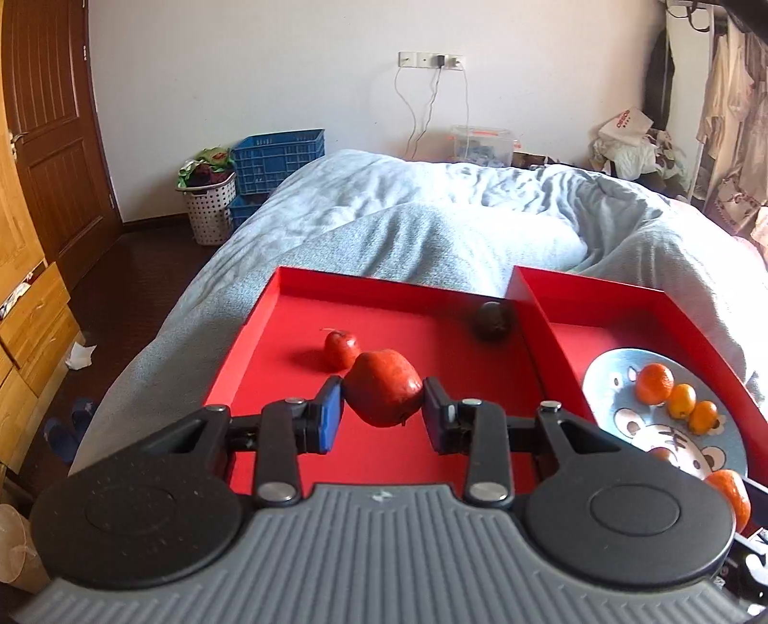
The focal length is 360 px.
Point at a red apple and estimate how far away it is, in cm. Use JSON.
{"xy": [383, 394], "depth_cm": 13.2}
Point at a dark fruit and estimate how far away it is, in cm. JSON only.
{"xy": [492, 321], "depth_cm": 33.4}
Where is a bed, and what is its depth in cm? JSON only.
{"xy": [432, 231], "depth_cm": 43.2}
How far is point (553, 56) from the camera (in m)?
1.521
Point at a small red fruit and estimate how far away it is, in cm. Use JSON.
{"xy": [340, 348], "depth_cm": 28.2}
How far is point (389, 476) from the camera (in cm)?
22.0
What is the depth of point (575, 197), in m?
0.924
